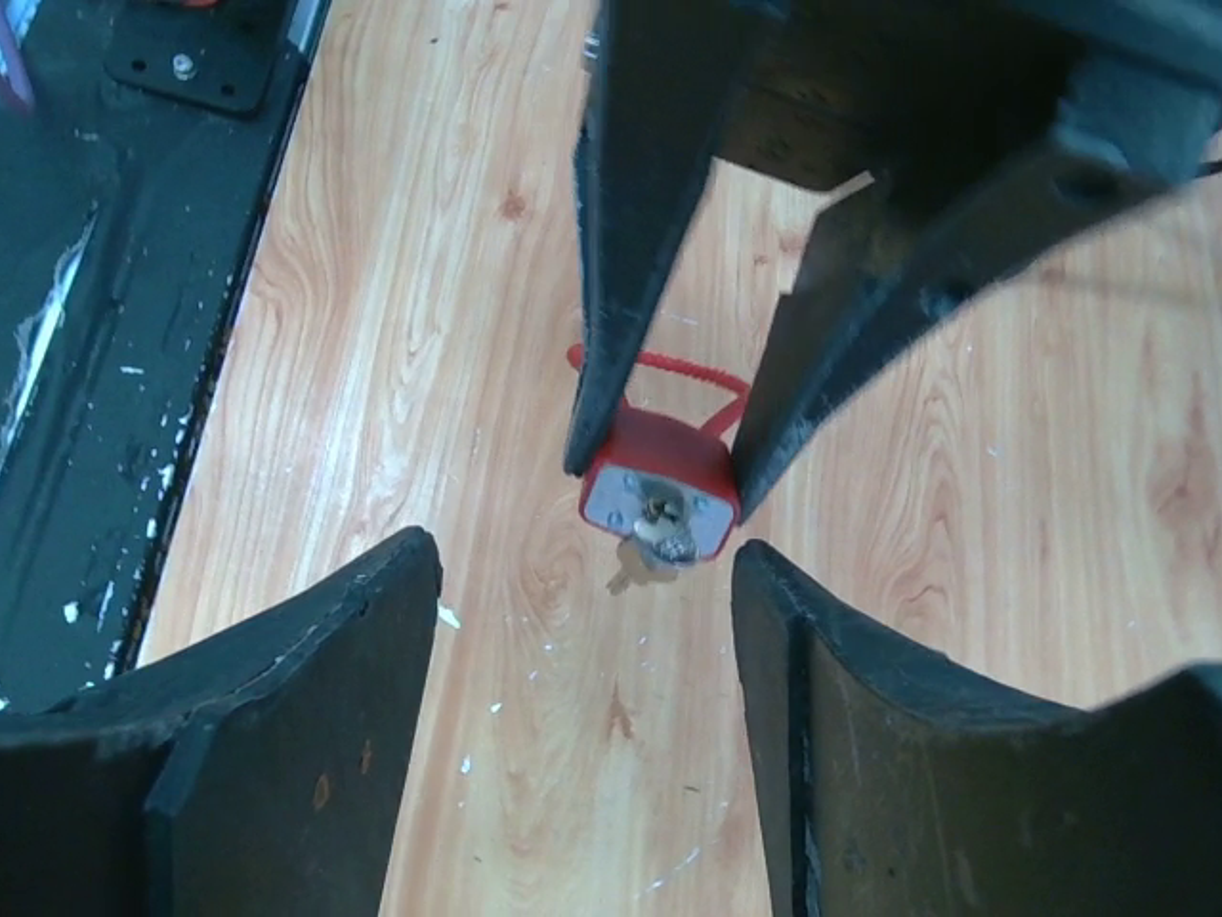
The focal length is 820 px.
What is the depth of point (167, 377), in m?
0.360
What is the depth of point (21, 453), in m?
0.335
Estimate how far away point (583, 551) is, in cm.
39.0
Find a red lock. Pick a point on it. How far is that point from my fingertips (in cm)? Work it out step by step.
Where the fingertips would meet: at (581, 553), depth ≈ 14.9 cm
Red lock: at (665, 457), depth ≈ 17.9 cm
Forward = object depth - fingertip depth = 17.9 - 14.9 = 3.0 cm
Right of the fingertips ≈ 1.7 cm
Down from the fingertips ≈ -1.7 cm
Distance = √(forward² + right² + down²) = √(3.0² + 1.7² + (-1.7)²) = 3.8 cm
